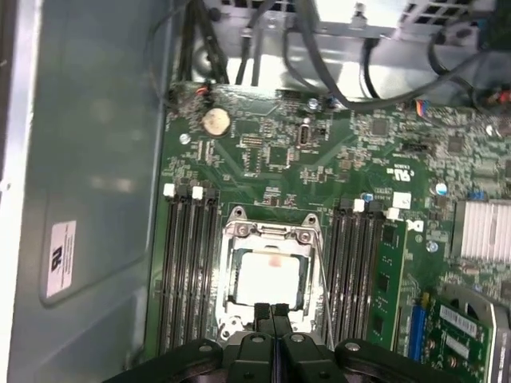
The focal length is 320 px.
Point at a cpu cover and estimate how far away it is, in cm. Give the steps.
Position in the image: (267, 233)
Edge pixels: (219, 271), (326, 279)
Size in the image = √((326 - 219)² + (279 - 271)²) = 107 px
True size ≈ 8.1 cm
Distance from the camera = focal length × true size / size in the image = 320 × 8.1 / 107 = 24.2 cm
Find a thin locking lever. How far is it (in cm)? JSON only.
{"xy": [324, 280], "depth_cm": 23.8}
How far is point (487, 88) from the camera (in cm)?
24.5
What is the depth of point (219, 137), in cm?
24.1
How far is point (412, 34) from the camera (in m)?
0.251
